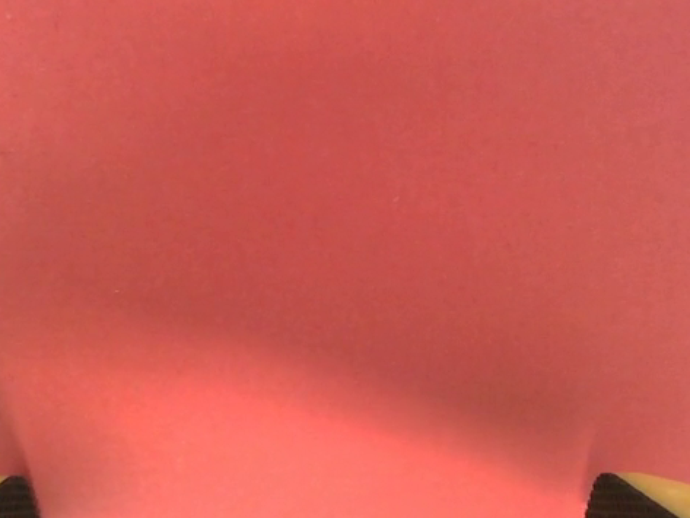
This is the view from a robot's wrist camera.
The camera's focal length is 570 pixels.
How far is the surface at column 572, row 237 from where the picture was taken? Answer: 8.1 cm
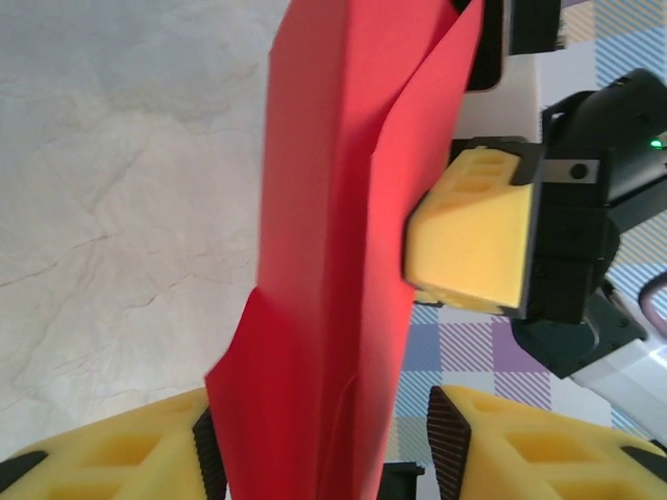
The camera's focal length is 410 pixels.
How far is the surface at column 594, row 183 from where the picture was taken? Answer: 15.5 cm
